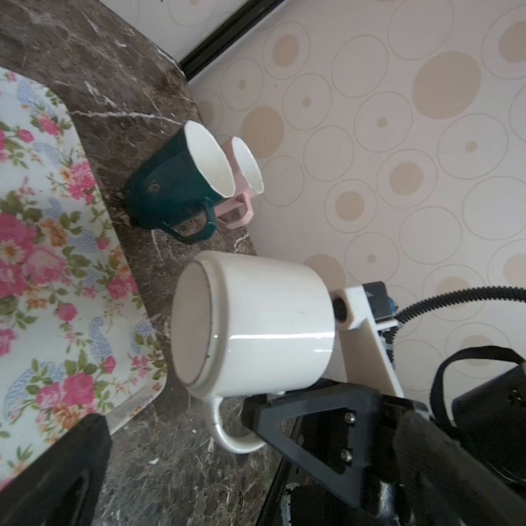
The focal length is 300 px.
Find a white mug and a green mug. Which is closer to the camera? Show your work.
White mug: at (253, 325), depth ≈ 15.9 cm
Green mug: at (183, 181), depth ≈ 29.4 cm
Depths: 15.9 < 29.4
Closer: white mug
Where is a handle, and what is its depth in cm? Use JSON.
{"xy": [244, 444], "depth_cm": 18.3}
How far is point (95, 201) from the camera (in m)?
0.290
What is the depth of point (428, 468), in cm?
7.7
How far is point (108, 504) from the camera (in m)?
0.217
